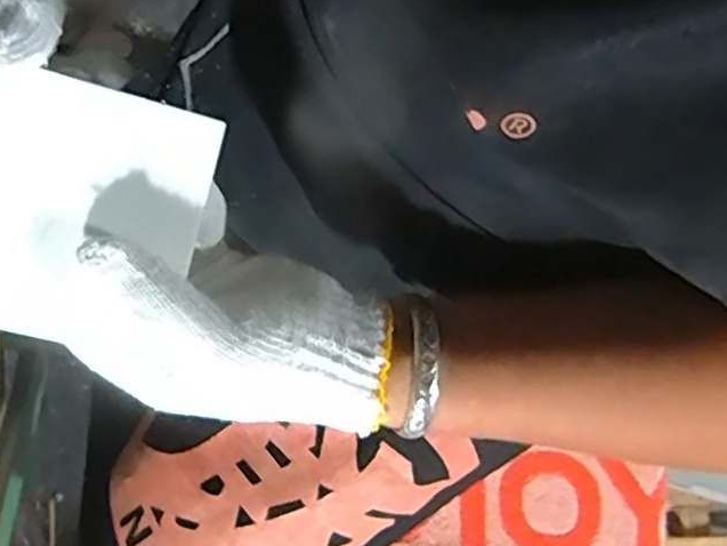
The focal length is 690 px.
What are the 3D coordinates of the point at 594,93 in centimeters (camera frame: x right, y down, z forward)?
(6.3, -5.2, 21.6)

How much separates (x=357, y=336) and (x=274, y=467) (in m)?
0.170

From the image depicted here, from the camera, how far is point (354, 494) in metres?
0.421

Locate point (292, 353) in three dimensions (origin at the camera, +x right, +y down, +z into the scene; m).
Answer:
(-0.029, 0.031, 0.268)

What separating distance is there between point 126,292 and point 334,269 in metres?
0.160

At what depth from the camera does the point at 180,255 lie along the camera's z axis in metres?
0.267

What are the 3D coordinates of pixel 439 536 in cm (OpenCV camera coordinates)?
(4.8, 18.9, 53.4)

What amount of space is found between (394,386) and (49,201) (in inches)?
6.10

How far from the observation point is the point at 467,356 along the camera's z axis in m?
0.298

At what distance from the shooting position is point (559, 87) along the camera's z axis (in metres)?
0.221

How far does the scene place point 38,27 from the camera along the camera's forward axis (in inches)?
9.14

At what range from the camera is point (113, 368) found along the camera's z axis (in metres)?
0.270

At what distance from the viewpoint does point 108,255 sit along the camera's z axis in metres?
0.241

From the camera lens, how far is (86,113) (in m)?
0.247

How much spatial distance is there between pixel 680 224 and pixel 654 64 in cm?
5.7

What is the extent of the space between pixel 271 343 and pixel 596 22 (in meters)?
0.149

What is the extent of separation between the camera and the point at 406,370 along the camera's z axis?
0.957ft

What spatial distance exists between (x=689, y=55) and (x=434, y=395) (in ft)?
0.503
